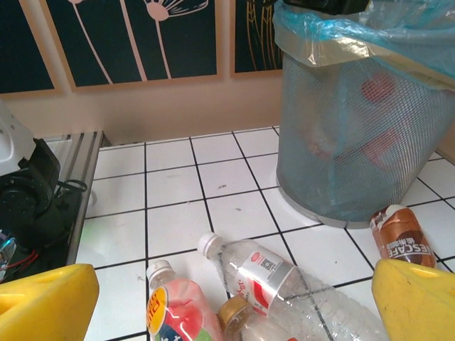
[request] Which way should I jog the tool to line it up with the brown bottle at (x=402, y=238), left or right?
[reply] It's right for the brown bottle at (x=402, y=238).
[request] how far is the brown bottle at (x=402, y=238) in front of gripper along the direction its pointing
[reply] It's 21.0 centimeters.
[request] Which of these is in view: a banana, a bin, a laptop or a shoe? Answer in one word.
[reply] Bin
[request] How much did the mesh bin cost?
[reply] Can't tell from the photo.
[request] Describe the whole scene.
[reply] Several plastic bottles and a brown can-like container lie on a white tiled surface near a mesh waste bin with a blue liner. Two yellow gripper fingers reach in from the lower corners, and some dark equipment sits at the left. Dark panels with plant-like drawings are on the wall behind.
